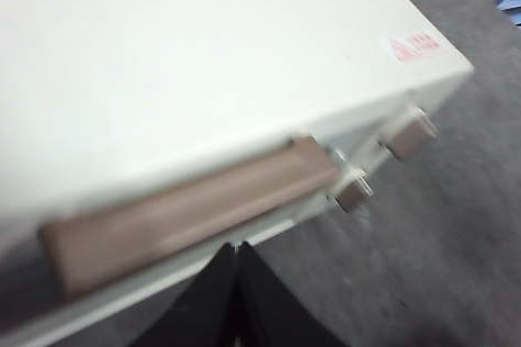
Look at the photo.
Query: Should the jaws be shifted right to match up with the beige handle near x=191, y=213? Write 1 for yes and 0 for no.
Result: 0
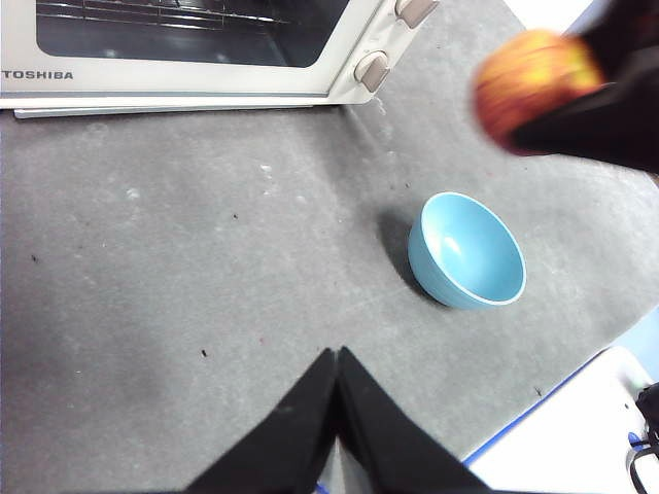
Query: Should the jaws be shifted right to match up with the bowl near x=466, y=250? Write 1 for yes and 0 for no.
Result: 1
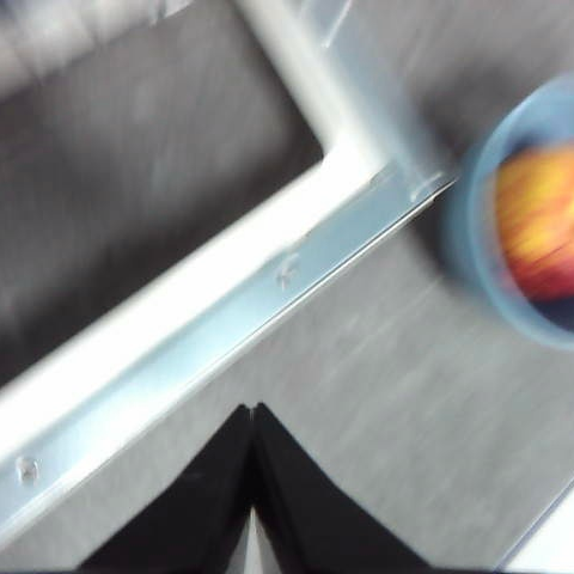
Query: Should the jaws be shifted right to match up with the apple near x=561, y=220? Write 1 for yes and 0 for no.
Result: 1
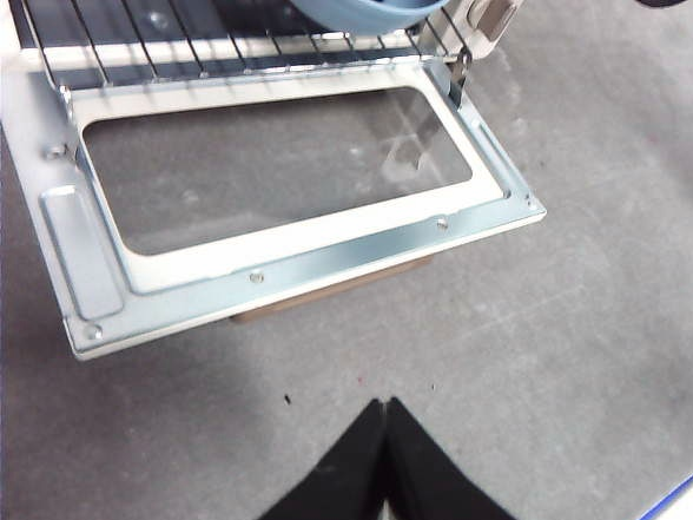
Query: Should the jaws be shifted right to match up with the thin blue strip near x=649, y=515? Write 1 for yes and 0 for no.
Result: 1
